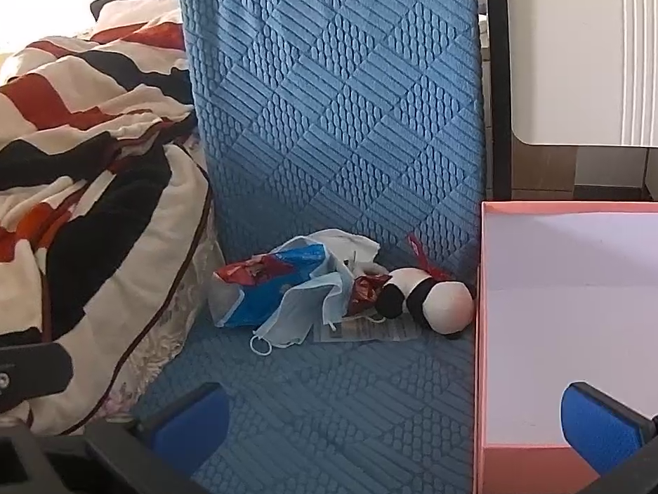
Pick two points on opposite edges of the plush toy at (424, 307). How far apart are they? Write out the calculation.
Physical size ≈ 5.4 cm
Endpoints: (419, 325), (435, 277)
Size in the image = √((435 − 419)² + (325 − 277)²) = 51 px
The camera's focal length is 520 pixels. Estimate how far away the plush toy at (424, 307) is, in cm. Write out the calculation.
Depth = focal length × physical size ÷ size in the image = 520 × 5.4 ÷ 51 = 55.1 cm
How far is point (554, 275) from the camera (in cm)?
61.2
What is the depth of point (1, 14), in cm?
126.2
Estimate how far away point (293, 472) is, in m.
0.432
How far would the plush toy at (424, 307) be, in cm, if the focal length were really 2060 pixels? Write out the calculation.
Depth = focal length × physical size ÷ size in the image = 2060 × 5.4 ÷ 51 = 218.1 cm
